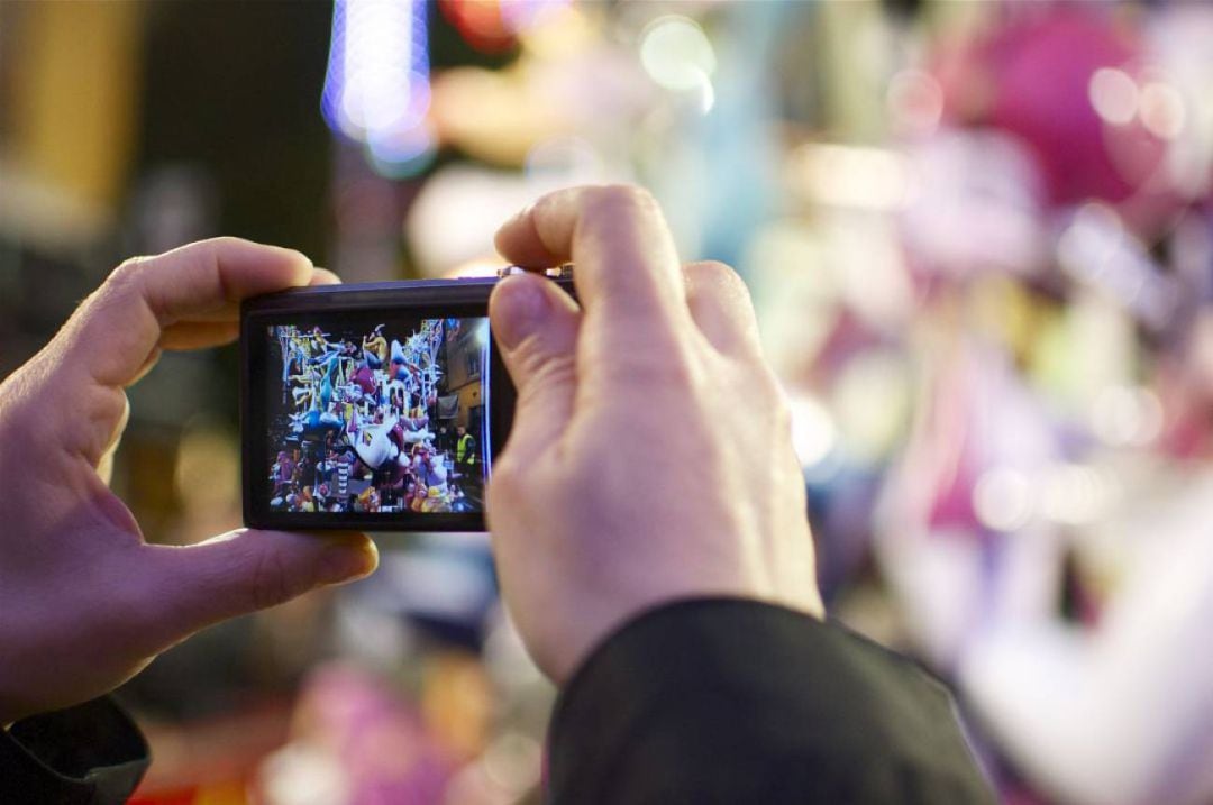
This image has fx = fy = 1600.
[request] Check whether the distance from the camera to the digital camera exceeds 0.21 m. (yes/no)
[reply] Yes
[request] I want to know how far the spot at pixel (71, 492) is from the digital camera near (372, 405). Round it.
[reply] 0.08 m
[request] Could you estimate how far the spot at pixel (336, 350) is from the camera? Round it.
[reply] 0.40 m
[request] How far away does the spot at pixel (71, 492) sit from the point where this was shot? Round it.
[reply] 0.39 m
